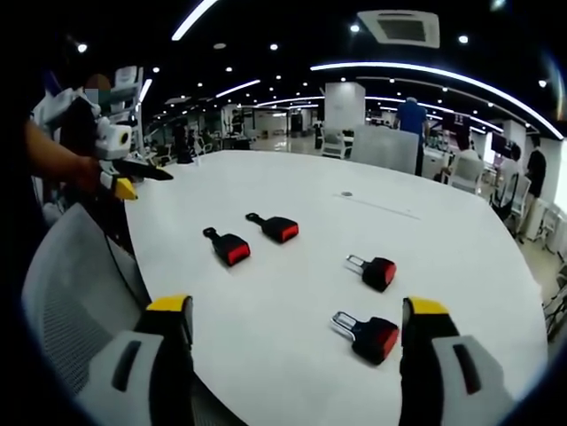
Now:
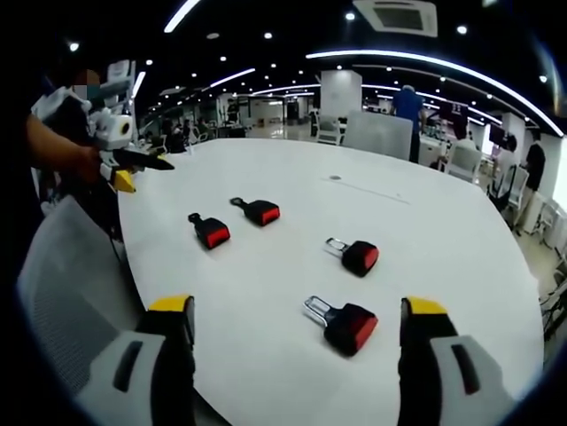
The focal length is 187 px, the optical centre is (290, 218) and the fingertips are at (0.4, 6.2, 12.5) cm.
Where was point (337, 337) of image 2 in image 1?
[365, 349]
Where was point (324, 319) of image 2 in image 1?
[352, 332]
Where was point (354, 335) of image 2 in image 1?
[381, 346]
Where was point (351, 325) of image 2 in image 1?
[377, 337]
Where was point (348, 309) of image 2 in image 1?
[374, 322]
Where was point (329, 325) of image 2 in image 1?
[356, 338]
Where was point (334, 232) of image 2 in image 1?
[351, 249]
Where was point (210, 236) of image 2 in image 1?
[230, 253]
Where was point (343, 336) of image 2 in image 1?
[371, 348]
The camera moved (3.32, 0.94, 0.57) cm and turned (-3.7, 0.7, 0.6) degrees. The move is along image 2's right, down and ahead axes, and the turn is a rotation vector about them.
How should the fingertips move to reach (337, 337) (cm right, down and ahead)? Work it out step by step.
In image 1: (365, 349)
Lens distortion: too large to triangulate
Depth by eye ≈ 16.0 cm
Right of the camera ≈ 4.8 cm
Down from the camera ≈ 12.3 cm
Offset = (right, down, depth) − fingertips = (4.8, 12.3, 16.0) − (0.4, 6.2, 12.5) = (4.4, 6.1, 3.5) cm
Between the fingers? no
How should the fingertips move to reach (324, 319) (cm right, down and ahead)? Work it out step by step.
In image 1: (352, 332)
Lens distortion: too large to triangulate
Depth by eye ≈ 19.1 cm
Right of the camera ≈ 3.9 cm
Down from the camera ≈ 11.6 cm
Offset = (right, down, depth) − fingertips = (3.9, 11.6, 19.1) − (0.4, 6.2, 12.5) = (3.5, 5.4, 6.6) cm
Between the fingers? no
